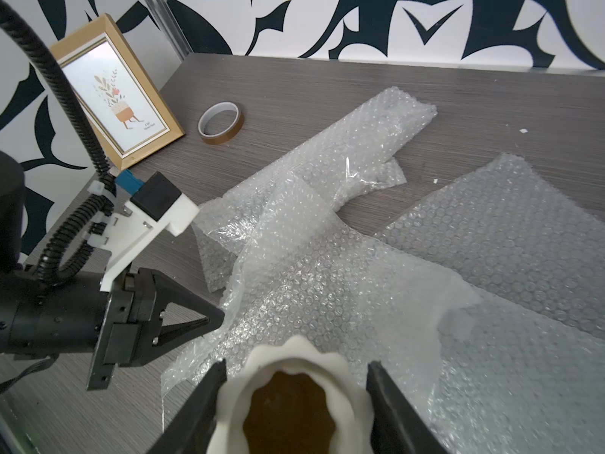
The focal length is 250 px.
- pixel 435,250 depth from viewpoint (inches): 11.3
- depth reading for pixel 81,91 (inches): 16.6
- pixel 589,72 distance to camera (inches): 13.5
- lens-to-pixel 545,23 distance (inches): 14.0
